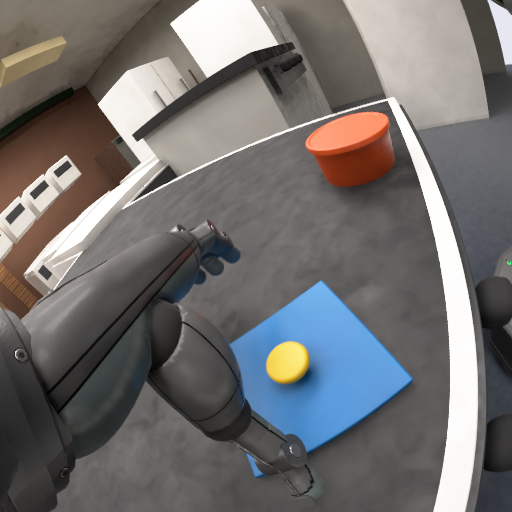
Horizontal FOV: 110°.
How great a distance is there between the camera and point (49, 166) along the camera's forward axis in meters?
4.153

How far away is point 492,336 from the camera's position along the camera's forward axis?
2.284 ft

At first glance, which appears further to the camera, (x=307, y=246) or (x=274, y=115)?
(x=274, y=115)

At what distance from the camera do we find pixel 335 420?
0.157 m

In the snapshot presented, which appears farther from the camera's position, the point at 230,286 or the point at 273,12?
the point at 273,12

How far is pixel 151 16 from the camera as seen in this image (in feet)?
10.808

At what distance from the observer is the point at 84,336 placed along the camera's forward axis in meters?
0.055

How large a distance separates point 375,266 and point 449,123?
286.1 centimetres

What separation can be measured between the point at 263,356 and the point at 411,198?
0.814 ft

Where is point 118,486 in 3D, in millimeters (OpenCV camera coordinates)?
(-151, 253, 186)

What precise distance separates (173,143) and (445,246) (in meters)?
1.502

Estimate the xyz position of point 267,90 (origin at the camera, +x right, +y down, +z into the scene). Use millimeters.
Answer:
(51, -739, 1031)

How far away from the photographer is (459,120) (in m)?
1.888

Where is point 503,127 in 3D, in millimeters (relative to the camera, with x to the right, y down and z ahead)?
(2314, -1201, 1506)

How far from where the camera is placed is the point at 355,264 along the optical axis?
10.27 inches

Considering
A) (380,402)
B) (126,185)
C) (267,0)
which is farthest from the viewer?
(267,0)

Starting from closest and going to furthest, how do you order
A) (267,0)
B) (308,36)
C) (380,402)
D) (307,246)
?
(380,402) < (307,246) < (267,0) < (308,36)

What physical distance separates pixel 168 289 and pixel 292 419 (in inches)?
5.82

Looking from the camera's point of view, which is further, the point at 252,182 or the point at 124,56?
the point at 124,56

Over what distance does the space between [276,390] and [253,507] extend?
101mm

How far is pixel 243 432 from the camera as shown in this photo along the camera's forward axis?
102 mm

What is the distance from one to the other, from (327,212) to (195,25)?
3.185 m

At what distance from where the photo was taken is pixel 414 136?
1.220 feet
